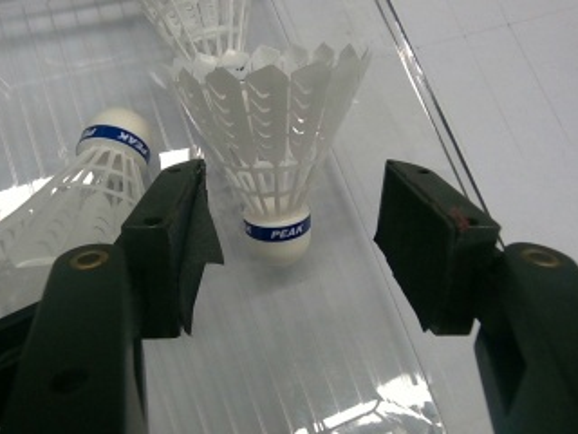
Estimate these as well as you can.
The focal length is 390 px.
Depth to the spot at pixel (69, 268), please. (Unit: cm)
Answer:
7.2
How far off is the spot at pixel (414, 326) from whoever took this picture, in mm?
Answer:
176
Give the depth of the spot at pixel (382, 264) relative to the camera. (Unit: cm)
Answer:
17.9
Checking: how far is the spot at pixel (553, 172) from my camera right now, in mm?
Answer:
207
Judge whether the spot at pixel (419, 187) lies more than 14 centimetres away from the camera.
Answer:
no
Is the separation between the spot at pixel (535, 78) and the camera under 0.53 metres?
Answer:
yes
